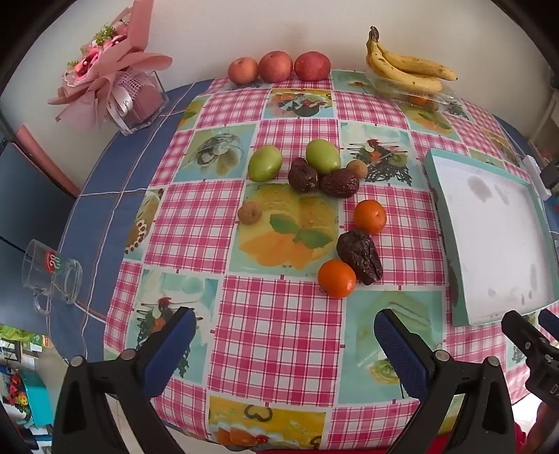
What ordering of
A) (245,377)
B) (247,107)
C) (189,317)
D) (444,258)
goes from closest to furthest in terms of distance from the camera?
(189,317)
(245,377)
(444,258)
(247,107)

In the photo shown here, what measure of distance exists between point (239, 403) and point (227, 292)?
114 millimetres

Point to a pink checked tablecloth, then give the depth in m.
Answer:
(279, 335), 0.187 m

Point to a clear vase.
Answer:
(139, 101)

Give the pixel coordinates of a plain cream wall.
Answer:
(195, 31)

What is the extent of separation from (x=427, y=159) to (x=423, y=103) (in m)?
0.19

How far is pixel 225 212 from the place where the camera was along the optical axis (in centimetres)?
24.6

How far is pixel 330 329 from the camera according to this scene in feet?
0.60

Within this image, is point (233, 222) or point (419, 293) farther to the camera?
point (233, 222)

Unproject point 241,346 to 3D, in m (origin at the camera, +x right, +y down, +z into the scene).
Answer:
(-0.039, 0.095, 0.185)

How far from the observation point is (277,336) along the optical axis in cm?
18.7

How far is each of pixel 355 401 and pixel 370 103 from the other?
16.93 inches

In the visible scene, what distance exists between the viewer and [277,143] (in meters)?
0.28

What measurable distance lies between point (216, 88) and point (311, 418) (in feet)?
1.99

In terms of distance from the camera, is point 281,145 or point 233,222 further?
point 281,145

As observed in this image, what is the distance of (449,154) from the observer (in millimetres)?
215

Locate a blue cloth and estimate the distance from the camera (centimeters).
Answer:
(115,175), 31.5 centimeters

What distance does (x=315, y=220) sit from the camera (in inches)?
9.01

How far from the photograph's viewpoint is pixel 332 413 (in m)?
0.15

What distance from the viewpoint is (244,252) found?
0.732ft

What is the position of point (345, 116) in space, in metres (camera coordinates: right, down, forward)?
(0.096, -0.203, 0.280)
